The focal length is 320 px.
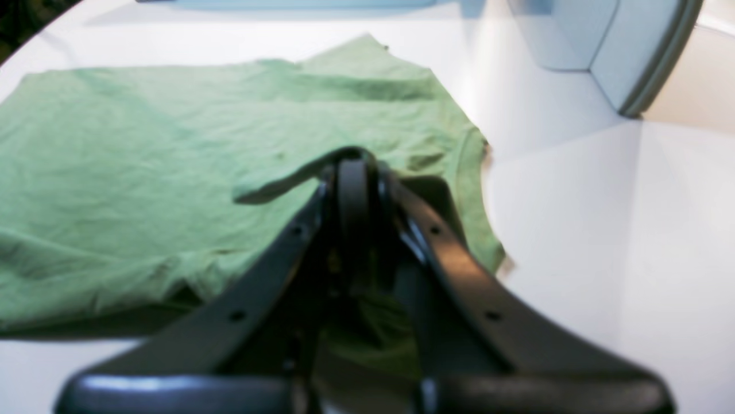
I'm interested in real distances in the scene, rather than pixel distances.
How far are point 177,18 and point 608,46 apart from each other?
2.375 ft

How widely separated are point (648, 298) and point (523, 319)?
0.248m

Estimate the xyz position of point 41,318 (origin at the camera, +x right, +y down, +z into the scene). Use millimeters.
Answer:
(-241, 82, 227)

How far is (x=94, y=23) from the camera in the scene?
616mm

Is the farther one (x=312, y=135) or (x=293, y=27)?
(x=293, y=27)

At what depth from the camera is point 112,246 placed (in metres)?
0.268

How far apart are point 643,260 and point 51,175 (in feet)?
1.847

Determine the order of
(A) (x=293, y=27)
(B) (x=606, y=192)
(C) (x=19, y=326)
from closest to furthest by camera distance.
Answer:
(C) (x=19, y=326)
(B) (x=606, y=192)
(A) (x=293, y=27)

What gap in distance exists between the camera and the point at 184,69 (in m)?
0.466

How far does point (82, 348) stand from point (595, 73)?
1.960 feet

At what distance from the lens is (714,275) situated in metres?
0.234

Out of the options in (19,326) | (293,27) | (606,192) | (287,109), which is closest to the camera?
(19,326)

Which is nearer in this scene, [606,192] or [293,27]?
[606,192]

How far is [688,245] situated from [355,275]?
0.994 ft

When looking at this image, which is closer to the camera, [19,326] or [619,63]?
[19,326]

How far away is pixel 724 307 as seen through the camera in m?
0.218

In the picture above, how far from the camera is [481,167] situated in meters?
0.314

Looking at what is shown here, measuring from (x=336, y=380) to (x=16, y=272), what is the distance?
283 millimetres

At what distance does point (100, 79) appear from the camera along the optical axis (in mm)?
460

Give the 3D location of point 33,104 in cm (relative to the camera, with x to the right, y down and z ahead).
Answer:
(-46.1, -14.1, 42.4)

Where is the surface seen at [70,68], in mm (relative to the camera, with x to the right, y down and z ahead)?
(-472, -221, 492)

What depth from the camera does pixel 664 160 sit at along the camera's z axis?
1.024 ft

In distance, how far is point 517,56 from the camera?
45.7cm
